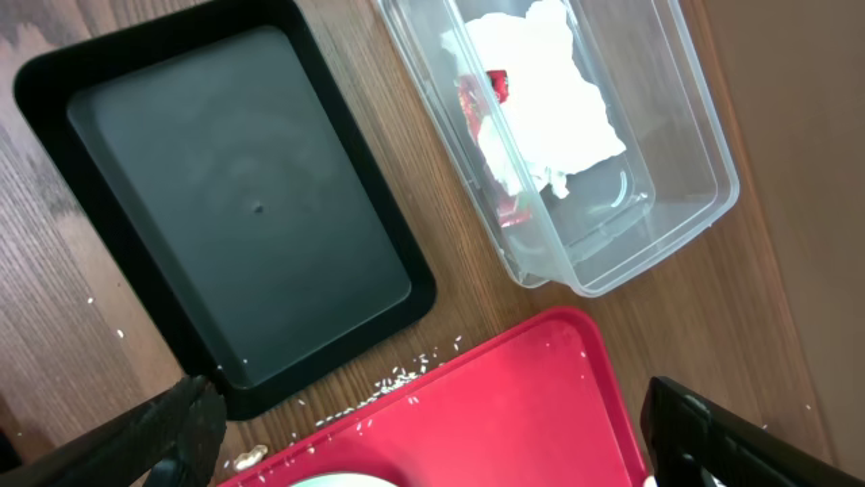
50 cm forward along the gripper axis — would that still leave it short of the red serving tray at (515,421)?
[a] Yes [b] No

b

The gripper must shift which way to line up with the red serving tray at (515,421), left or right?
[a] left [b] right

b

